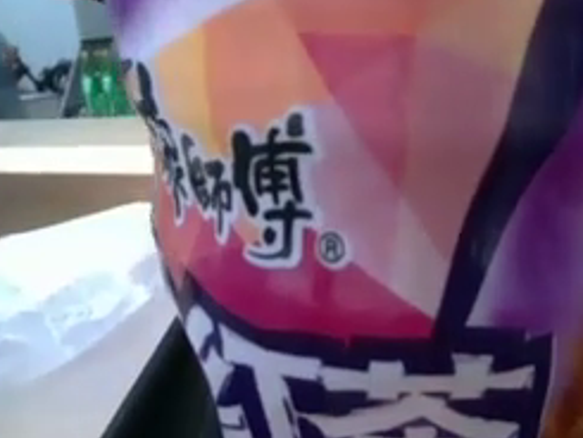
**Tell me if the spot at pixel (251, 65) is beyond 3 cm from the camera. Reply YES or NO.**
YES

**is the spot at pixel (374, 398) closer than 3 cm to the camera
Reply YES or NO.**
NO

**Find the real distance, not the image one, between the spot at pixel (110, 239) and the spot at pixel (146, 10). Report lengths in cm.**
34.7 cm

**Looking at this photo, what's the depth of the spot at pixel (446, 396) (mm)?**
70 mm

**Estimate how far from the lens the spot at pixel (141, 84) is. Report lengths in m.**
0.072 m

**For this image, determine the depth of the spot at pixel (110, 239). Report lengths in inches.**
15.9 in

